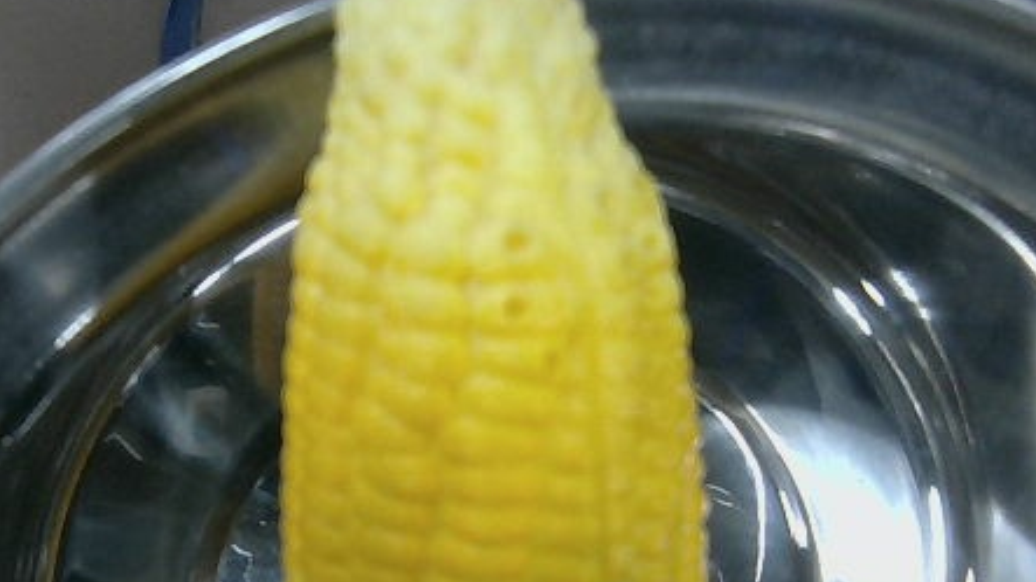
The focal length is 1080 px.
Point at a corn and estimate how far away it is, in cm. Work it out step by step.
Position in the image: (492, 475)
Edges: (284, 390), (688, 368)
Apparent size = √((688 − 284)² + (390 − 368)²) = 405 px
Physical size ≈ 4.1 cm
Depth = focal length × physical size / apparent size = 1080 × 4.1 / 405 = 10.9 cm
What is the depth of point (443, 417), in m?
0.102
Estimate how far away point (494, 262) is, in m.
0.098
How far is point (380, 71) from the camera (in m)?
0.099
